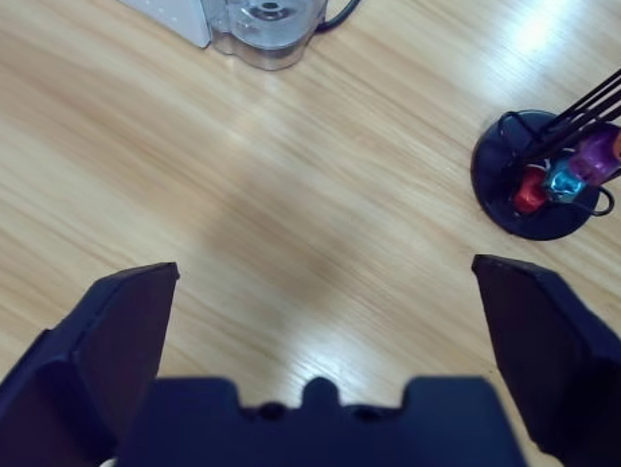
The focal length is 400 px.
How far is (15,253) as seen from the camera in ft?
0.967

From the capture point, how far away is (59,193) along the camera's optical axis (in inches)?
12.09

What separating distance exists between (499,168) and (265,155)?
18.9cm

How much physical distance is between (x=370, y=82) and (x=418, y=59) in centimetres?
4.9

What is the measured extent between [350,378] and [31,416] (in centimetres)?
25.7

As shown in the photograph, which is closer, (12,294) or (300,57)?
(12,294)

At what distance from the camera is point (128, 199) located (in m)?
0.310

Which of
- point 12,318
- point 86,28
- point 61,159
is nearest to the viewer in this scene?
point 12,318

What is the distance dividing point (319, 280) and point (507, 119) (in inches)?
7.99

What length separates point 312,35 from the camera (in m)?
0.345

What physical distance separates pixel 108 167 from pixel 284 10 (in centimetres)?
17.0

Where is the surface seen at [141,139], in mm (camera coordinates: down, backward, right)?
(-71, -322, -130)

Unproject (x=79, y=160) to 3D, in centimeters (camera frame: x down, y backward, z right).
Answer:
(-5.4, -31.4, -17.4)

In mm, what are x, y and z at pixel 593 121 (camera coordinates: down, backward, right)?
(-71, -262, 182)

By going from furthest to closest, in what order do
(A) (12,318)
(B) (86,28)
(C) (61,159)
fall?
(B) (86,28) → (C) (61,159) → (A) (12,318)

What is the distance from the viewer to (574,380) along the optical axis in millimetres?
73

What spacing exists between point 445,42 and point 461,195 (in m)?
0.136

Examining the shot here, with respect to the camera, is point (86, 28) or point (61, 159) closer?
point (61, 159)

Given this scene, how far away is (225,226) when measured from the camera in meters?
0.312

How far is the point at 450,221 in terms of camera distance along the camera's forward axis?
1.083ft

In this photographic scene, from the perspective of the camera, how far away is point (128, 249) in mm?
303

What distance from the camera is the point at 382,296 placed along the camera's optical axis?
31.1 centimetres
